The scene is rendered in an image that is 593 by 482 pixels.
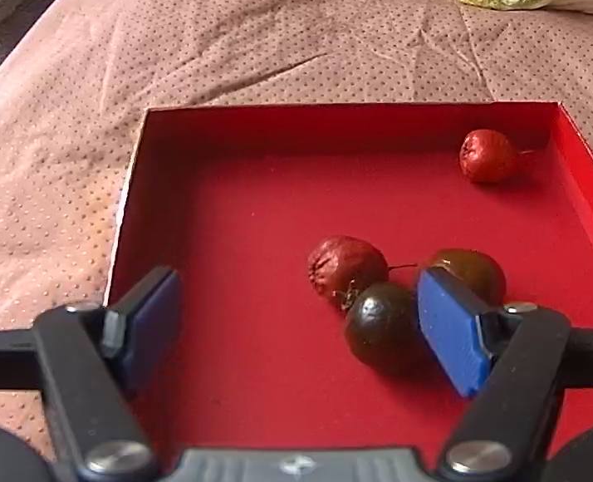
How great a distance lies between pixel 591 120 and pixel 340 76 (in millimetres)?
168

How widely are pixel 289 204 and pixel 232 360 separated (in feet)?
0.310

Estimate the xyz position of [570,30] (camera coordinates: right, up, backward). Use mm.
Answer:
(206, 150, -408)

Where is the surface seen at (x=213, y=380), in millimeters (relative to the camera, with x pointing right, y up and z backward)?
(-34, -59, -252)

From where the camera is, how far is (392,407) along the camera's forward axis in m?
0.246

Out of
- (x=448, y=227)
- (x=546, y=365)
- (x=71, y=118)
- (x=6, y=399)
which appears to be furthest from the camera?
(x=71, y=118)

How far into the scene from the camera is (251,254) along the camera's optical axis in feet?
0.970

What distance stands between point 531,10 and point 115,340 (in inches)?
17.68

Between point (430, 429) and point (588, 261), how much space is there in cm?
12.7

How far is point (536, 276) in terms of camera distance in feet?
0.950

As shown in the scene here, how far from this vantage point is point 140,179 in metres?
0.299

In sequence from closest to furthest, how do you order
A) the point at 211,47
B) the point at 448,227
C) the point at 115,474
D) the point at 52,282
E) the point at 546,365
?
1. the point at 115,474
2. the point at 546,365
3. the point at 52,282
4. the point at 448,227
5. the point at 211,47

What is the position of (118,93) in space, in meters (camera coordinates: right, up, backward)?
(-0.113, 0.090, -0.370)

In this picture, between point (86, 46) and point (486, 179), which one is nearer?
point (486, 179)

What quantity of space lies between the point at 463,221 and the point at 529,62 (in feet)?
0.526

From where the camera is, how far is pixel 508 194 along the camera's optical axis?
32.4 centimetres

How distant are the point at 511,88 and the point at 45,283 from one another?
0.307m

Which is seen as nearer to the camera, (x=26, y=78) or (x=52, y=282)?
(x=52, y=282)

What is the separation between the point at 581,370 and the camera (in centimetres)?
9.5

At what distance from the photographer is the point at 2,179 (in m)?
0.322

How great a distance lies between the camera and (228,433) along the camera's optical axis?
0.236m

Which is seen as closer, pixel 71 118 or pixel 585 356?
pixel 585 356

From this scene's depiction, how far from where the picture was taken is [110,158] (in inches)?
13.20
